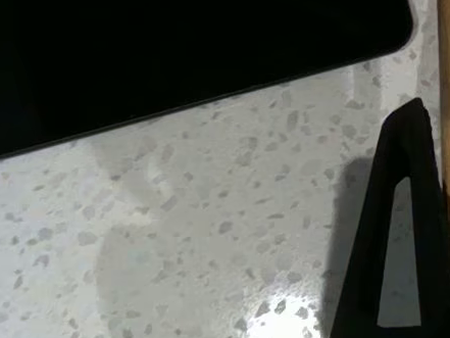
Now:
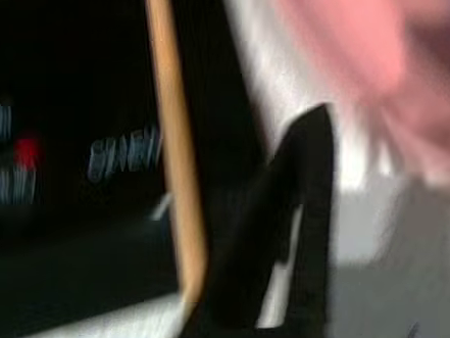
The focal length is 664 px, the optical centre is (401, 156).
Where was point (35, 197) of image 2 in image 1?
out of view
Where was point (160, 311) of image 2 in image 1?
[268, 103]
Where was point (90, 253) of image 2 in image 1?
[199, 39]
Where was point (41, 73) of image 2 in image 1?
out of view
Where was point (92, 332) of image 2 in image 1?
[201, 121]
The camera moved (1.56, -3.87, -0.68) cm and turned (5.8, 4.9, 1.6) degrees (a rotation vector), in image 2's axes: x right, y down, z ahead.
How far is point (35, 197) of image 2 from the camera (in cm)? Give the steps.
In image 1: out of view, so can't triangulate
Depth ~ 18.4 cm
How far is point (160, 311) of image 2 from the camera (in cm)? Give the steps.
In image 1: (268, 103)
Lens distortion: small
Without the rotation = (268, 103) rotated by (-5.8, -4.9, -1.6) degrees = (208, 175)
Shift in y = 175 - 311 = -136 px
Pixels from centre = 175 - 156 = 19 px
Depth = (focal length * move down - pixels from centre * move ahead) / shift = (664 * (-3.87) - 19 * (-0.68)) / (-136) = (-2569.68 - (-12.92)) / (-136) = -2556.76 / (-136) = 18.8 cm
